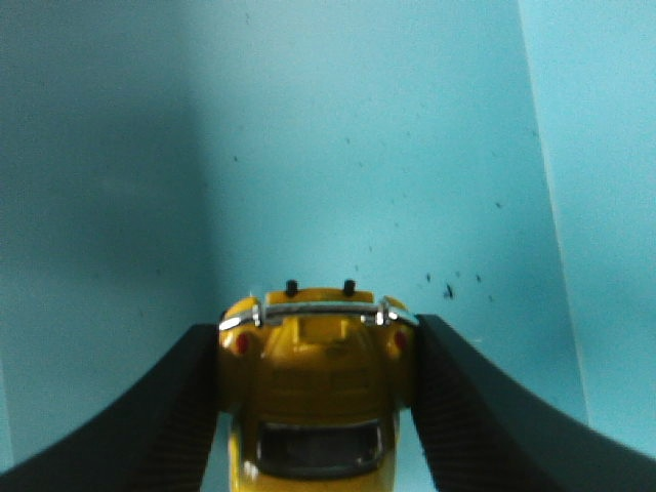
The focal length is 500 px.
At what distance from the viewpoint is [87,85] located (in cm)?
20.7

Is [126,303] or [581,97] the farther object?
[126,303]

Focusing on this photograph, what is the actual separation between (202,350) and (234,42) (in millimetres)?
141

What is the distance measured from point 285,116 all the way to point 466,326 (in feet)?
0.350

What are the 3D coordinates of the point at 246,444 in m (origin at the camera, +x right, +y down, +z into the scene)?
(-0.016, 0.043, 0.098)

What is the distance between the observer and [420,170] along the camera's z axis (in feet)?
0.631

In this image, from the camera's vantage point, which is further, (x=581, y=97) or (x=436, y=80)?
(x=436, y=80)

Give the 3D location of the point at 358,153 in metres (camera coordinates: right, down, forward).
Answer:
(0.011, -0.027, 0.195)

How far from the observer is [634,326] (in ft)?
0.480

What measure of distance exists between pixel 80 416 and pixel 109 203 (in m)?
0.086

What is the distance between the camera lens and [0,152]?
209 millimetres

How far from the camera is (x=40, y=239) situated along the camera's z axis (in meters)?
0.207

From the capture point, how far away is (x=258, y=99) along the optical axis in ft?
0.655

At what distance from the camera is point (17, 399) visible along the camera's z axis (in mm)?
205

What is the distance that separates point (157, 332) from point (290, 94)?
4.25 inches

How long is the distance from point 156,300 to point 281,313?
11.8cm

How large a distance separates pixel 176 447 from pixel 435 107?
5.98 inches

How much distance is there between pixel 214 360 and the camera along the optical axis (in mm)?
104

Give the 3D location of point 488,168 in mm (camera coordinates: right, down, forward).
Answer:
(60, -21, 190)

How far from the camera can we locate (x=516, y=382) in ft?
0.274
